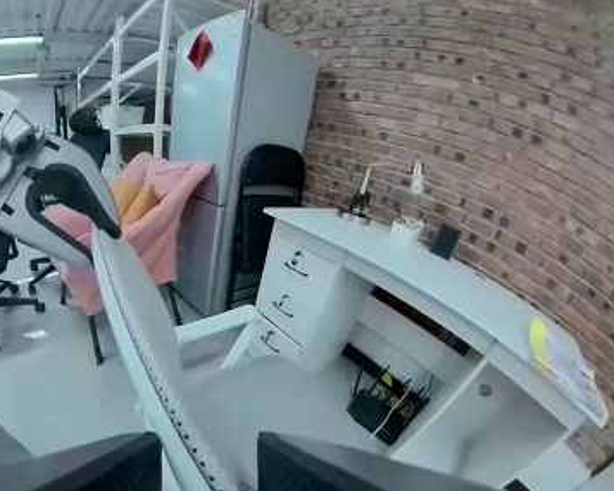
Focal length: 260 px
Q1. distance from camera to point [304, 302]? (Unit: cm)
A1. 100.6 cm

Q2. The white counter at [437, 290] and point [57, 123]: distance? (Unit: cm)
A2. 457.6 cm

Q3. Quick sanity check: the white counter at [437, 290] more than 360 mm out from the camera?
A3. yes

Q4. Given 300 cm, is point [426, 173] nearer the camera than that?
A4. yes

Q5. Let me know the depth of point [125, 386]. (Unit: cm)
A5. 78.5 cm

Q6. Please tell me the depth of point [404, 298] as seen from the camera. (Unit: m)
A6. 0.787 m

